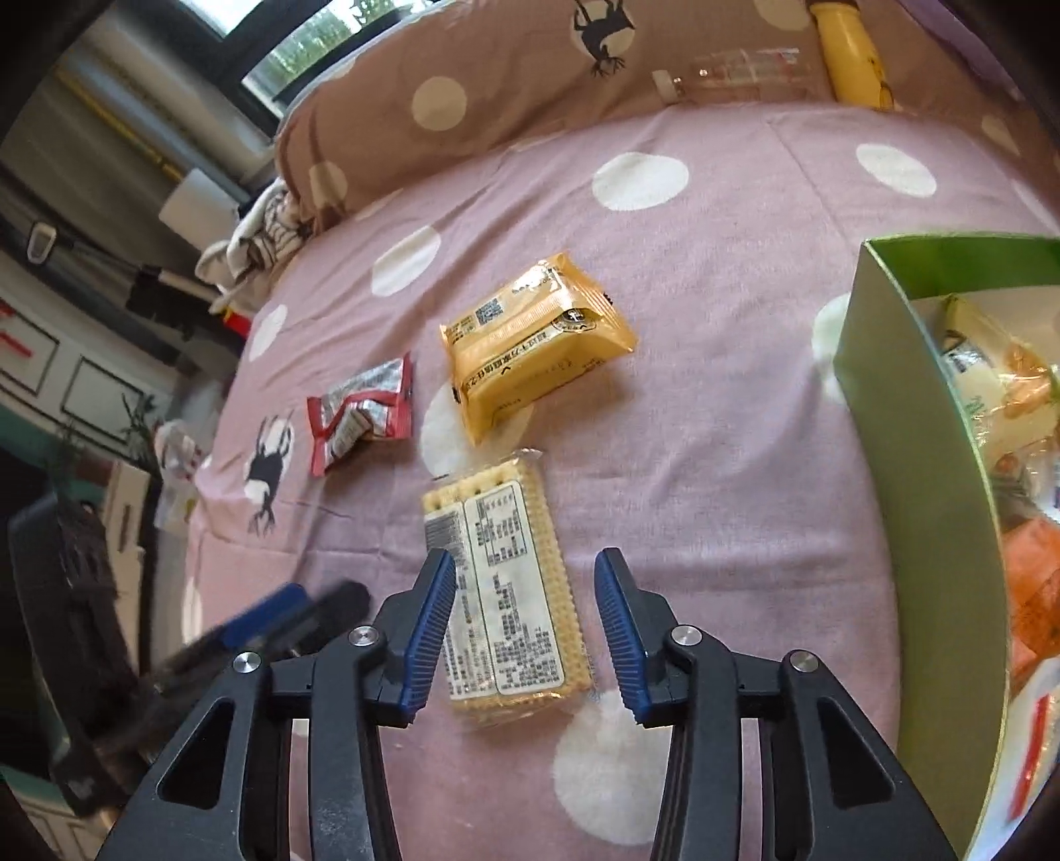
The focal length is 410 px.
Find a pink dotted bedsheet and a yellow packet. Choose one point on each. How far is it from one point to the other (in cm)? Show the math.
Pink dotted bedsheet: pixel (729, 397), depth ≈ 15.4 cm
Yellow packet: pixel (530, 345), depth ≈ 17.2 cm
Offset across the image ≈ 8.5 cm
Depth offset = 17.2 - 15.4 = 1.8 cm
Distance = sqrt(offset across the image^2 + depth offset^2) = sqrt(8.5^2 + 1.8^2) = 8.7 cm
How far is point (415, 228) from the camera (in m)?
0.309
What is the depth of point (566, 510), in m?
0.169
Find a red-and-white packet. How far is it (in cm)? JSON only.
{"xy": [361, 411], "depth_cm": 21.9}
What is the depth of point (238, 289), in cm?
46.3
